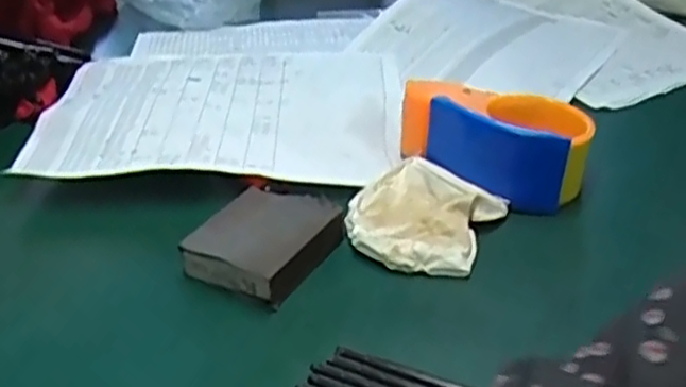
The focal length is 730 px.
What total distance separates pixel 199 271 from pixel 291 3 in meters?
0.80

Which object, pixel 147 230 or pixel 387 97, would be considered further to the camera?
pixel 387 97

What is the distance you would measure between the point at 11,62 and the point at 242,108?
0.22 metres

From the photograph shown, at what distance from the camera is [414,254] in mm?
443

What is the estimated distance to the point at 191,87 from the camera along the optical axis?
0.63 m

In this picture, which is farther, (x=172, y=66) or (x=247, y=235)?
(x=172, y=66)

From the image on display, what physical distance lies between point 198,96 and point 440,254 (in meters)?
0.28

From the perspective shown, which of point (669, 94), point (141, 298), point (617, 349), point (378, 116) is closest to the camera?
point (617, 349)

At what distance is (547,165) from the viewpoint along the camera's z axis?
0.49m

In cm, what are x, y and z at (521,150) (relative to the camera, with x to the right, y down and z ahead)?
(12.1, -2.9, 49.2)

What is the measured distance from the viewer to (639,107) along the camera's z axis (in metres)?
0.66

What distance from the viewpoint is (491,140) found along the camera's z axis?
49.9 cm

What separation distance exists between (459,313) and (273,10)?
0.84 m

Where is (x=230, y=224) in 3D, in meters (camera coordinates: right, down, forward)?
(-0.070, 0.020, 0.452)

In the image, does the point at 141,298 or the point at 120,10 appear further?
the point at 120,10

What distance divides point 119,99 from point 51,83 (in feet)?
0.34

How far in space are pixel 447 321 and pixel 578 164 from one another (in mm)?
163

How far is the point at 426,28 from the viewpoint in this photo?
0.73m

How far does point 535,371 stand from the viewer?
24.9cm

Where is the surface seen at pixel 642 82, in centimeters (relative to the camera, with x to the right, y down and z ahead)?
(28.8, -10.7, 69.6)

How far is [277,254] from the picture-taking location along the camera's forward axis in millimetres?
429

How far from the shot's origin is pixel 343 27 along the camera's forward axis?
81.0 centimetres

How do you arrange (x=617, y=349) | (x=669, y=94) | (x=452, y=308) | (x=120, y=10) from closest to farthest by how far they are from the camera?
(x=617, y=349)
(x=452, y=308)
(x=669, y=94)
(x=120, y=10)
